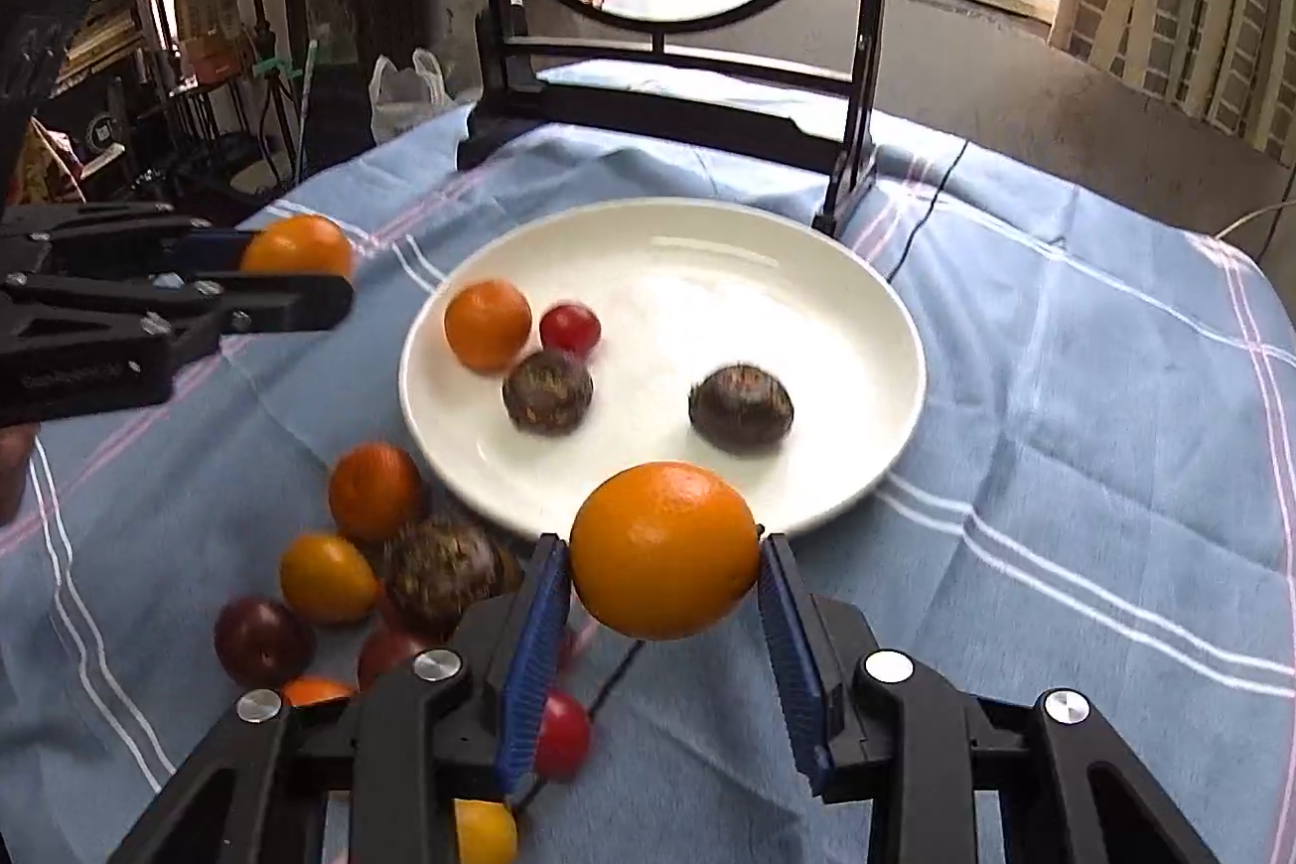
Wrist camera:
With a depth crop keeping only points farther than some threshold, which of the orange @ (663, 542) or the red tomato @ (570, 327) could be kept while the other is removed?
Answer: the red tomato
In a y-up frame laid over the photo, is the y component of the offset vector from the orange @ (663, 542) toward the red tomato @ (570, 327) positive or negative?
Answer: positive
